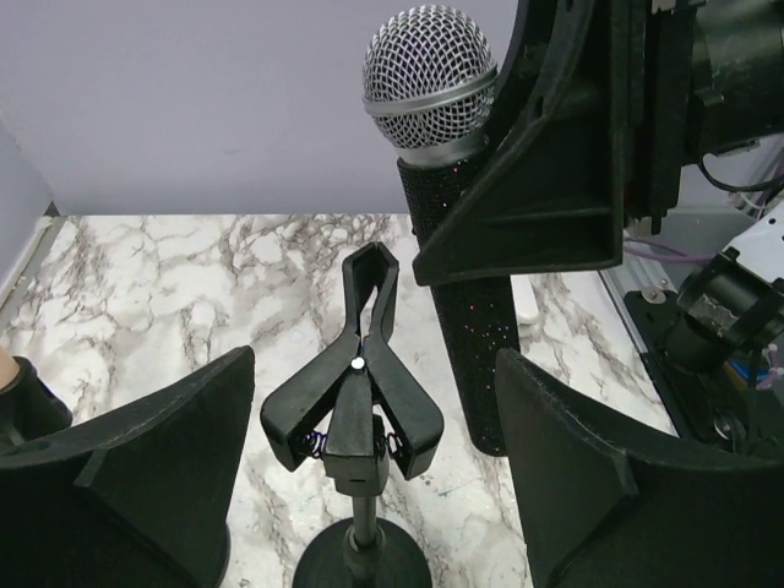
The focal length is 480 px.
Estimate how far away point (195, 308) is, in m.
0.555
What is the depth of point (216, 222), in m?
0.655
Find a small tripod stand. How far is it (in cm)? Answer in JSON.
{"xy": [365, 551], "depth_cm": 26.3}
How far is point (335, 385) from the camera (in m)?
0.139
